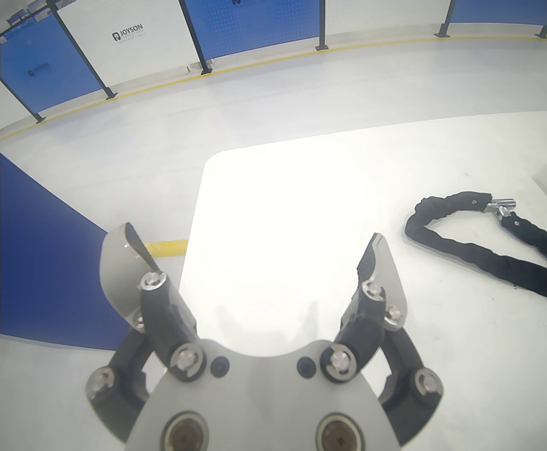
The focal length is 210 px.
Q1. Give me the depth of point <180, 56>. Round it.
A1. Its depth is about 256 cm.

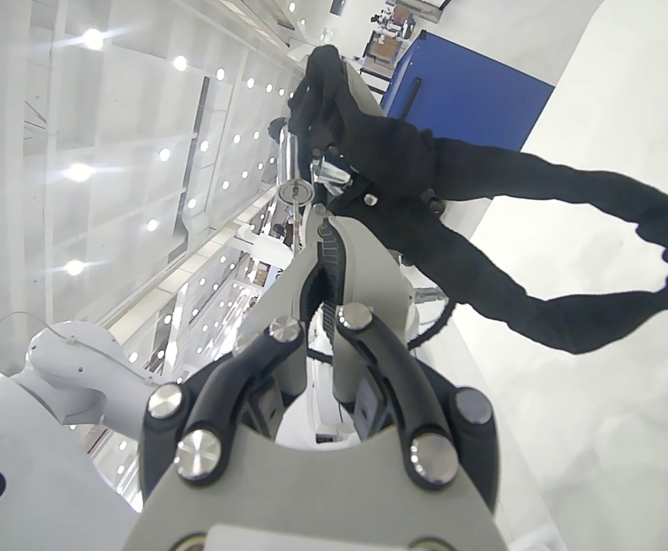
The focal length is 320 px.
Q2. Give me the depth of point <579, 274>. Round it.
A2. Its depth is about 38 cm.

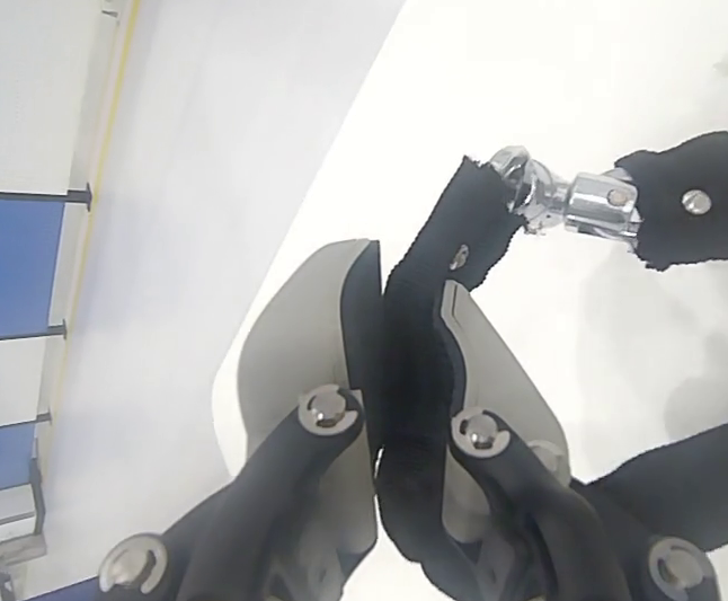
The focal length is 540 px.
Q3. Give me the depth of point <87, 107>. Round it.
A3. Its depth is about 326 cm.

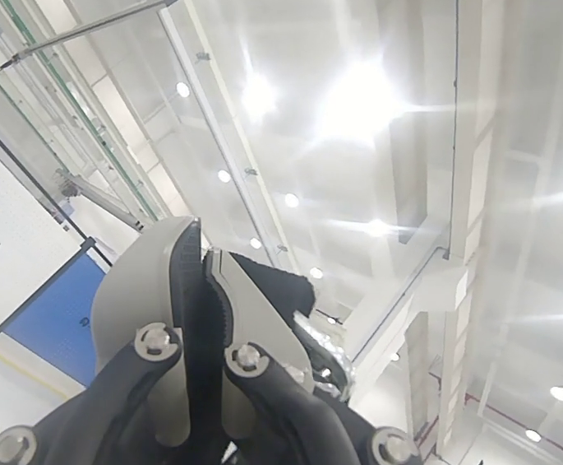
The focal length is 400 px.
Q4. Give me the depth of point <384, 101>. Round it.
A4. Its depth is about 425 cm.

